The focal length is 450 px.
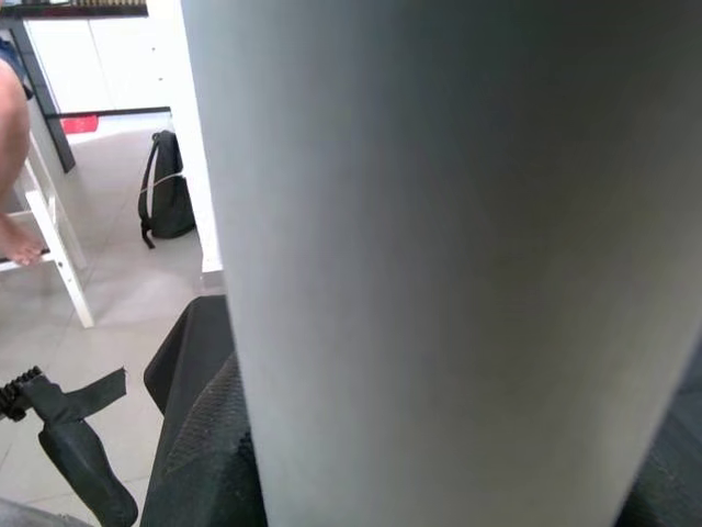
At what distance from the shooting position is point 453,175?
4.0 centimetres

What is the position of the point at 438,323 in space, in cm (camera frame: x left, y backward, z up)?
(-0.9, -4.6, -0.6)

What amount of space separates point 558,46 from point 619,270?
22 millimetres

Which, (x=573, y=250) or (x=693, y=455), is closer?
(x=573, y=250)

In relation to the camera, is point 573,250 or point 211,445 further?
point 211,445

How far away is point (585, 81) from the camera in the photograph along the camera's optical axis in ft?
0.122

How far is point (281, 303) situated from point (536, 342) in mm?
29

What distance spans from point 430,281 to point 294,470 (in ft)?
0.118

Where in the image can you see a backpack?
[165, 199]

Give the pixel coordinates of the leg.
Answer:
(439,219)

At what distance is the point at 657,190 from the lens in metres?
0.041

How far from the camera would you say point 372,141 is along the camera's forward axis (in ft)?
0.132

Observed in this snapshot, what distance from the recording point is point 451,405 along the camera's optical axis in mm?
50

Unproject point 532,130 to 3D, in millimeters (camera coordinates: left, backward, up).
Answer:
(-16, -38, 11)

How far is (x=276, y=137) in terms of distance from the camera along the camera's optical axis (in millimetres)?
44

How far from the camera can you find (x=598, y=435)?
55mm

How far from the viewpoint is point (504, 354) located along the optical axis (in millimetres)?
47
